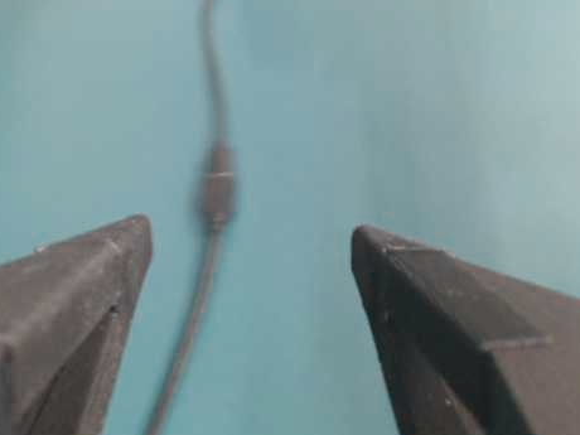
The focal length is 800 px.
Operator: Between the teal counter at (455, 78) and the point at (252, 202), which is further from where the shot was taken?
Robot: The teal counter at (455, 78)
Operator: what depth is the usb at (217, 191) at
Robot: 41.6 centimetres
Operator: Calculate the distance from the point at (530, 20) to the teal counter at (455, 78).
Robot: 7.9 centimetres
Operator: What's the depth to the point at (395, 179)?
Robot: 43.6 centimetres
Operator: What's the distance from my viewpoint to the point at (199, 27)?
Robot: 48.2 centimetres
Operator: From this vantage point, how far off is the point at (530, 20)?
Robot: 52.0 centimetres
